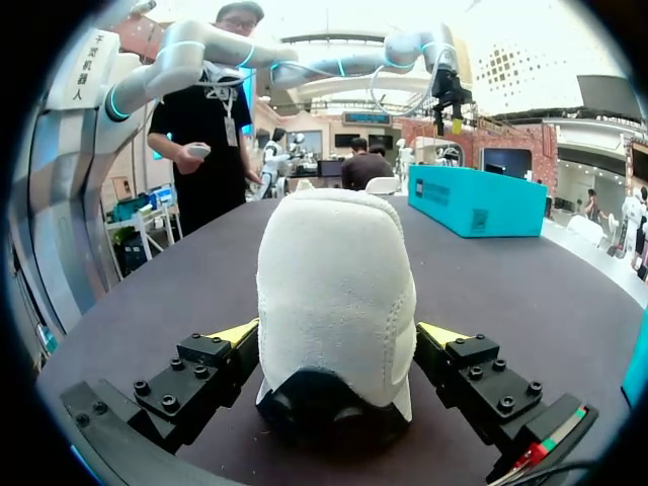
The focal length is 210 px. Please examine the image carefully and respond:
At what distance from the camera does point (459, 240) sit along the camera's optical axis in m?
0.372

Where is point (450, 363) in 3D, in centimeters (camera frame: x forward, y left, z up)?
(6.4, -4.2, -4.3)

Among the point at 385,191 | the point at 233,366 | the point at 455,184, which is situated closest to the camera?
the point at 233,366

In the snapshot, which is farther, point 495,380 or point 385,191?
point 385,191

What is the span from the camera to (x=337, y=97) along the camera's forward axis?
5.830 m

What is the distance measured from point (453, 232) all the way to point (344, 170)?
1.735m

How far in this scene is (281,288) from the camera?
2.20 inches

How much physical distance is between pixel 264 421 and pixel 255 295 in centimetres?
15.0

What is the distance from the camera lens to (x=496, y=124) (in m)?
4.295

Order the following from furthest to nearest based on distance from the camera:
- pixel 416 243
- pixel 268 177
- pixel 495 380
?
pixel 268 177
pixel 416 243
pixel 495 380

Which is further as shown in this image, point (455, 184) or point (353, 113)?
point (353, 113)

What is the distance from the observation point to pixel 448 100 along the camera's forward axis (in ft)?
1.295

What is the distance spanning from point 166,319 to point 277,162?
117.87 inches

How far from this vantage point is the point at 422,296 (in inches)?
8.48

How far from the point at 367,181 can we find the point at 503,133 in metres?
5.975

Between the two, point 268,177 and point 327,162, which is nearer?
point 327,162

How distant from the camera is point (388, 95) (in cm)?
533.3

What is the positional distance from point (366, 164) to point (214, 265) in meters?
1.862

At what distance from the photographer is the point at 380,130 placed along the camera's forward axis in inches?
236.08

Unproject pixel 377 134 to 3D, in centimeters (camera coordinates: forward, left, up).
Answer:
(603.4, -121.0, 365.8)

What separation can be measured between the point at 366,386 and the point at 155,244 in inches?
84.49

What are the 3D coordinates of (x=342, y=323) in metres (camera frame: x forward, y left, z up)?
(0.052, -0.001, -0.019)

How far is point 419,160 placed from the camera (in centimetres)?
529.9
